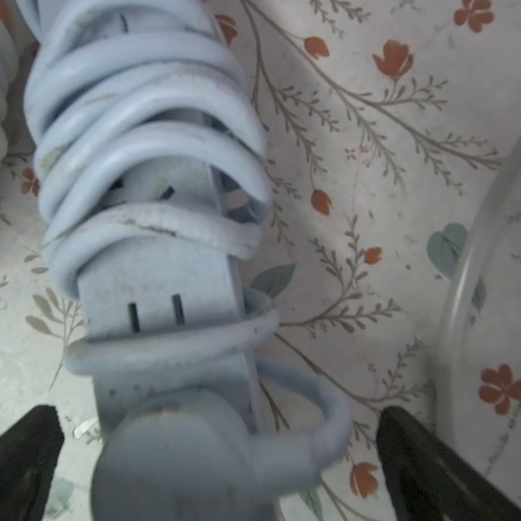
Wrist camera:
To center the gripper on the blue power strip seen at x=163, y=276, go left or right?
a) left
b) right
a

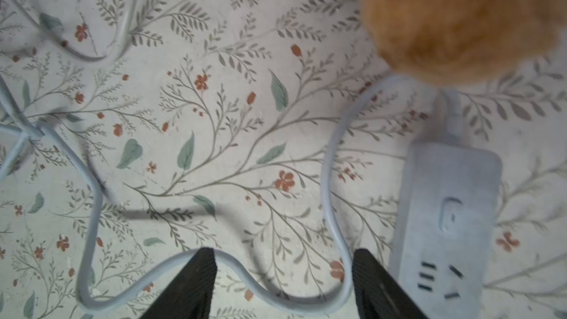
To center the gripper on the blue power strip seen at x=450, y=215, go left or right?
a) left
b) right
b

